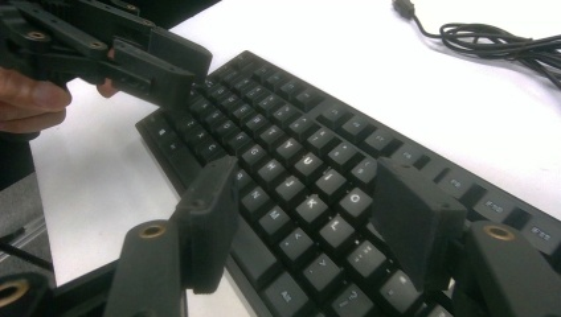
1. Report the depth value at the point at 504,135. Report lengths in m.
0.182 m
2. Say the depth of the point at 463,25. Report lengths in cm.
24.3 cm
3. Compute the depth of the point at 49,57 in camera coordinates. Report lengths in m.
0.145 m
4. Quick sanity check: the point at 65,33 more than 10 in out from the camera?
no
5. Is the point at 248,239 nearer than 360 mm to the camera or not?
yes
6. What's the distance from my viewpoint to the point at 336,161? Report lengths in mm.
170 mm
